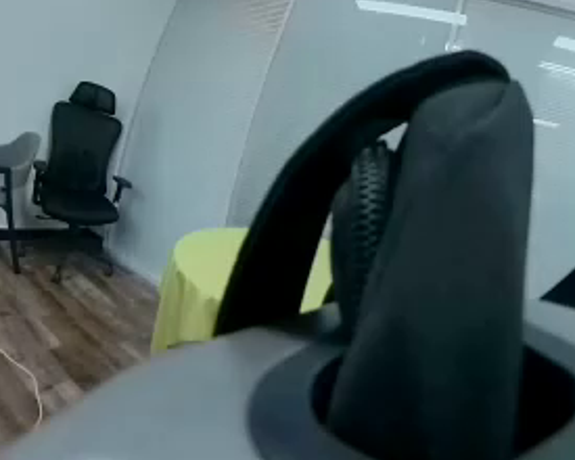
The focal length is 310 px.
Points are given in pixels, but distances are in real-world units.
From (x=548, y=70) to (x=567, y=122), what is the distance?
34.0 centimetres

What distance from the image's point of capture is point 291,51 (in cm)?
187.0

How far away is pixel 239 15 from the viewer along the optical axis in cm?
204.8

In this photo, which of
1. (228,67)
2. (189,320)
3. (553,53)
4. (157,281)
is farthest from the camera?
(157,281)

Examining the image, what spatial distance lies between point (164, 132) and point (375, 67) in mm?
1605

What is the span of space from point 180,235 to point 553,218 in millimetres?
2340

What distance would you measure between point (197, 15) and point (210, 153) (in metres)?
1.13

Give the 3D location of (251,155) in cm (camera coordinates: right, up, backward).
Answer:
(-23.3, 44.8, -202.9)

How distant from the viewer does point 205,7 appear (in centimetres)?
219.0

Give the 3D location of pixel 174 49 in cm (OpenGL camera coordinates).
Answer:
(-97.4, 131.1, -232.6)

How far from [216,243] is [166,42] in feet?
6.25

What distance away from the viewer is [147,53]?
244.3 cm

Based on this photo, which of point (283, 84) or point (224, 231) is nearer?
point (224, 231)

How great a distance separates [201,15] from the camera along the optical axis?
86.84 inches

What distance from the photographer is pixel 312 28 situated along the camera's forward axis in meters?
1.80

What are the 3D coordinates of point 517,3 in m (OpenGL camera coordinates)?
(1.285, 1.328, -1.186)

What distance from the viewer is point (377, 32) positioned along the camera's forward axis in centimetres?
161.1

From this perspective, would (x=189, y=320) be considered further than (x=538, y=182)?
No

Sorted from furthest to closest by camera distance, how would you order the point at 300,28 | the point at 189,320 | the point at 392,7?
the point at 300,28, the point at 392,7, the point at 189,320

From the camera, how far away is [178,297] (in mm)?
1056

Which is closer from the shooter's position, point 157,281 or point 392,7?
point 392,7

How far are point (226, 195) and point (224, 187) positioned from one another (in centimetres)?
5.6

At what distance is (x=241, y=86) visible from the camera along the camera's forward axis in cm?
205.0
